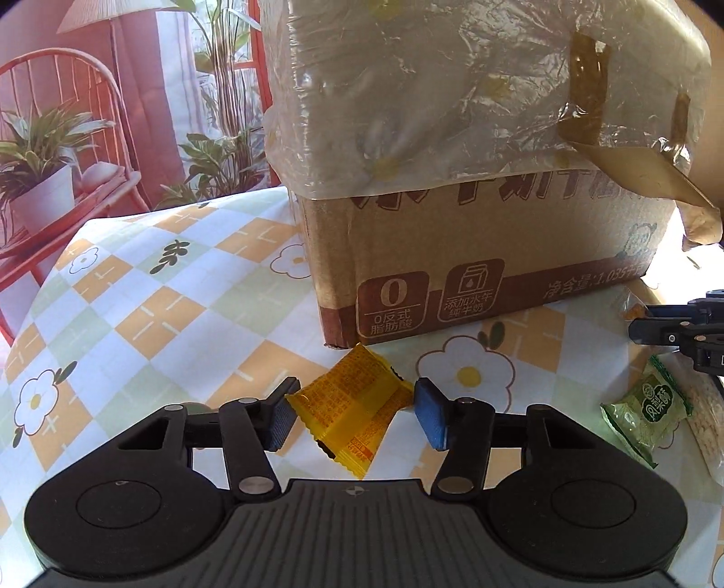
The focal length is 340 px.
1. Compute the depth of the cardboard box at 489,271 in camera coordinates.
16.9 cm.
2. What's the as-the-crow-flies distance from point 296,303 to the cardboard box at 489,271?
12.2 cm.
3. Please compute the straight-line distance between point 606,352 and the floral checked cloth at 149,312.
32.5 cm.
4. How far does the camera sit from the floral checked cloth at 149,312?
21.8 cm.
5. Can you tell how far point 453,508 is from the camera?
5.3 cm.
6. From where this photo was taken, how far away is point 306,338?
20.1 cm.
